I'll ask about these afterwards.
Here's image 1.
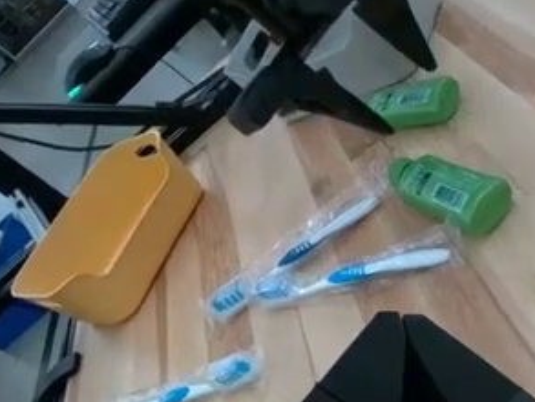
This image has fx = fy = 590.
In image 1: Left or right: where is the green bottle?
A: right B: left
A: right
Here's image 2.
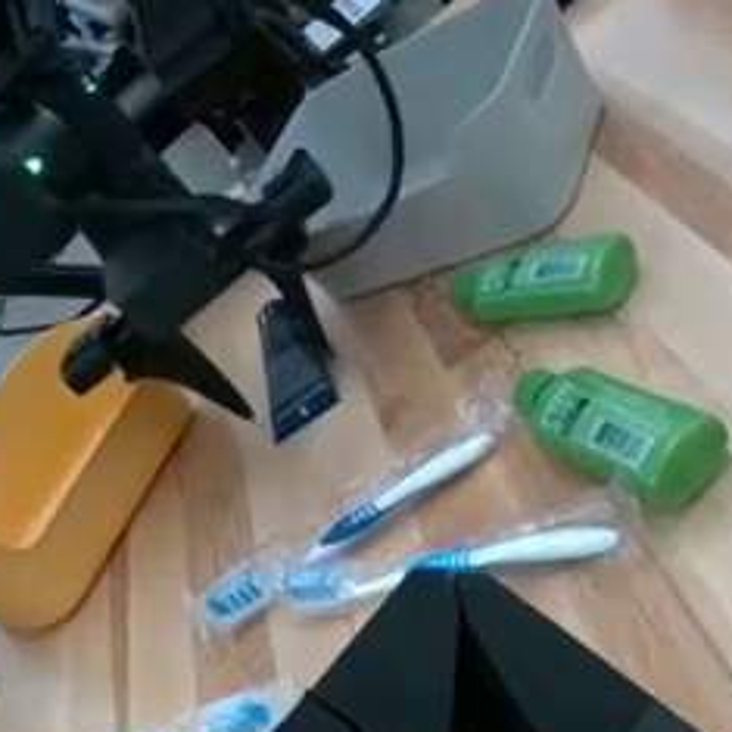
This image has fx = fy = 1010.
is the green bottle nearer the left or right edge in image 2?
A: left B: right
B: right
